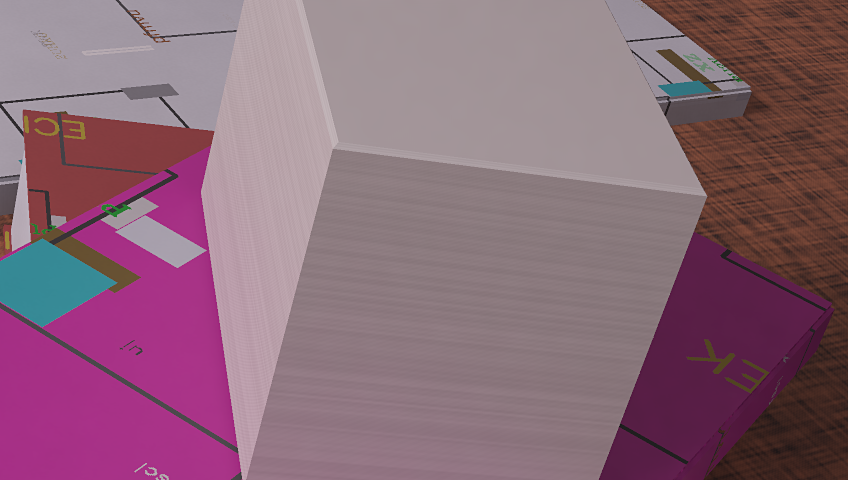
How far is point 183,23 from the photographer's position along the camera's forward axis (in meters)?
0.532

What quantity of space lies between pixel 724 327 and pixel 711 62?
20.4 centimetres

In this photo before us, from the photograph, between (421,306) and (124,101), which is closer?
(421,306)

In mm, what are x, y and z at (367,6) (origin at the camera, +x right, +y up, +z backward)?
(-9, 39, -331)

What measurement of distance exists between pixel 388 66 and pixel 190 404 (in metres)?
0.071

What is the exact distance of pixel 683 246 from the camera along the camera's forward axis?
312 mm

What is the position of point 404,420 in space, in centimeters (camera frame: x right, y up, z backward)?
(-0.3, -2.9, -32.3)

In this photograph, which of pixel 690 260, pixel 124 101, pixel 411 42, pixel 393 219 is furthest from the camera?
pixel 124 101

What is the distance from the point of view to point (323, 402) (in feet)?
1.042

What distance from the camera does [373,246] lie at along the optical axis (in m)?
0.302

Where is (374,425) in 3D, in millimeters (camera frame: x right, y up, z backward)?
(-8, -30, -322)

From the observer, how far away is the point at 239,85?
0.369 metres

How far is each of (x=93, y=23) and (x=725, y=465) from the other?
0.202 meters

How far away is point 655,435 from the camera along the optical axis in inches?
14.48

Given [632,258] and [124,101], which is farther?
[124,101]

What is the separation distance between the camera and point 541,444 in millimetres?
331

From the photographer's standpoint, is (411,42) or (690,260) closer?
(411,42)

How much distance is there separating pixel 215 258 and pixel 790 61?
12.21 inches

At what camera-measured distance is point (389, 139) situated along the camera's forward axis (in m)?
0.296

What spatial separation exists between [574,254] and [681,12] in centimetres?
35.0

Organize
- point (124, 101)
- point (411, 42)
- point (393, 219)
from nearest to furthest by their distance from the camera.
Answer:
point (393, 219)
point (411, 42)
point (124, 101)

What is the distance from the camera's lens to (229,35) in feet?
1.748

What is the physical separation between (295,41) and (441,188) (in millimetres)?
43
